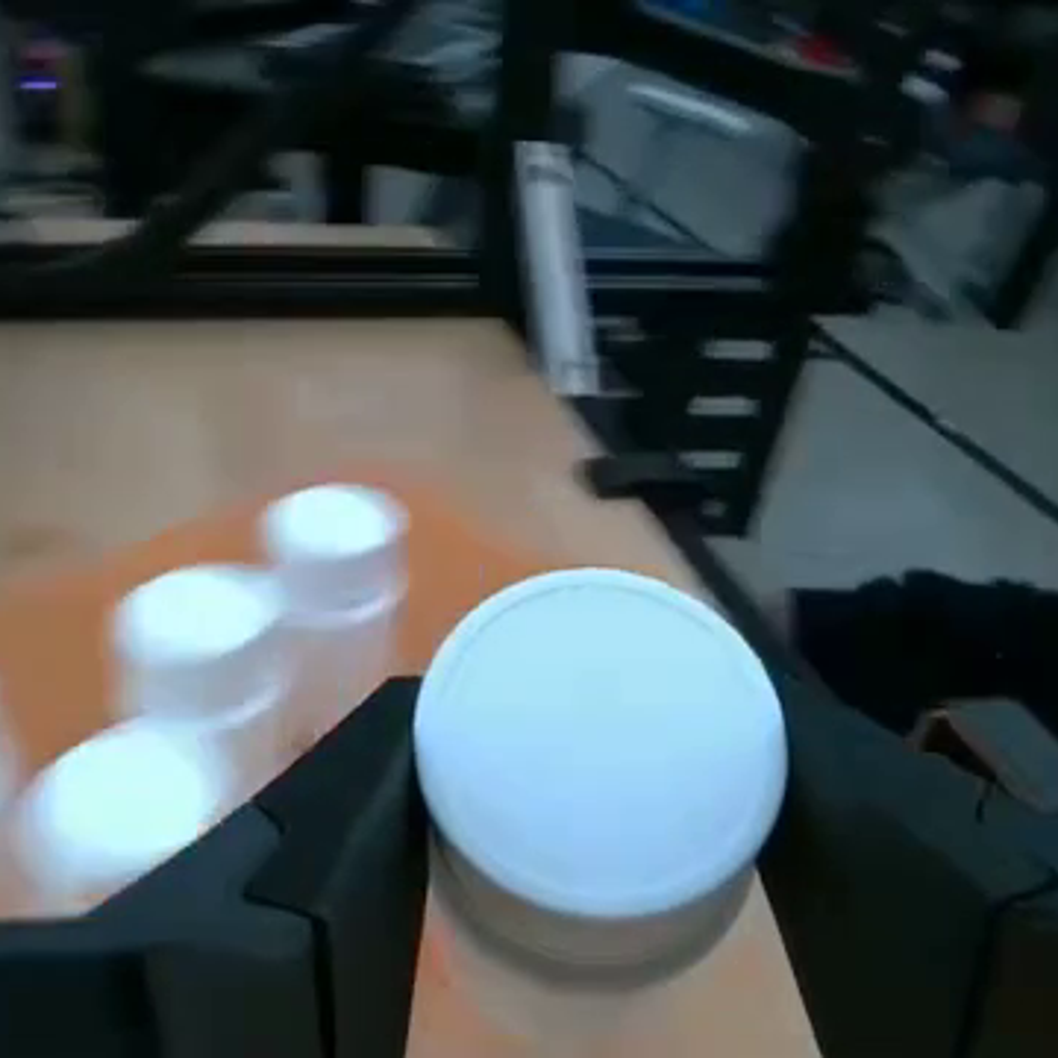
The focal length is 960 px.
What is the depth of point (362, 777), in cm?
7.9
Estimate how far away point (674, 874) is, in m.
0.08
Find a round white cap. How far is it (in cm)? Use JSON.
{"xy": [601, 724], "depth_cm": 9.2}
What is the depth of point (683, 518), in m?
0.42
